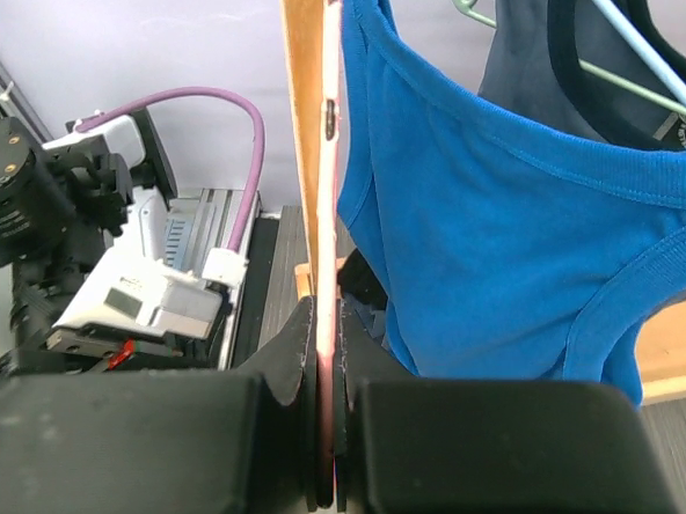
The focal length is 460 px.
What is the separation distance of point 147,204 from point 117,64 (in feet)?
0.581

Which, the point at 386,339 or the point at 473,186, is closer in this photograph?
the point at 473,186

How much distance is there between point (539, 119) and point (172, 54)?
1.399ft

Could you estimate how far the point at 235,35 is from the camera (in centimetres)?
50.3

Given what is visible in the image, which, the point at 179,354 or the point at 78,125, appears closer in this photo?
the point at 179,354

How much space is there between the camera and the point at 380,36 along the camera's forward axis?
0.279m

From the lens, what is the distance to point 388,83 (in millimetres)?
294

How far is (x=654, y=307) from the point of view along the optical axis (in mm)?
206

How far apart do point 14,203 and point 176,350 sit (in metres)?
0.113

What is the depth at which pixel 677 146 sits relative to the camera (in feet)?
0.879

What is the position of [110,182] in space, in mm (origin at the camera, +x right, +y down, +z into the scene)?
(-166, -53, 319)

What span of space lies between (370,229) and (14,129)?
0.871 ft

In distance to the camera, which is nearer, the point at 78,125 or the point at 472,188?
the point at 472,188

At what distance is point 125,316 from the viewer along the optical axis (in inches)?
8.46

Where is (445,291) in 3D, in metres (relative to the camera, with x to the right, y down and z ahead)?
(0.078, 0.026, 0.348)

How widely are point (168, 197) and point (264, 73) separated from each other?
0.198 metres

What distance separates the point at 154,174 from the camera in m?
0.555

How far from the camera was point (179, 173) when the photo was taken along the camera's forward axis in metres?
0.698

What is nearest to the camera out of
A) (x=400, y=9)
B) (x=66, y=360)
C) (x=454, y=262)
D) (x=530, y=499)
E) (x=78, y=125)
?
(x=530, y=499)

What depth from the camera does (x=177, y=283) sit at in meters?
0.215

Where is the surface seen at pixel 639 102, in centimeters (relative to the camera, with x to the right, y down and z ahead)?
(17.8, -9.3, 27.2)

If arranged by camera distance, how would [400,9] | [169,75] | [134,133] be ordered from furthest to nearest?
[169,75]
[134,133]
[400,9]

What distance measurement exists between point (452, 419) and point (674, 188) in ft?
0.603
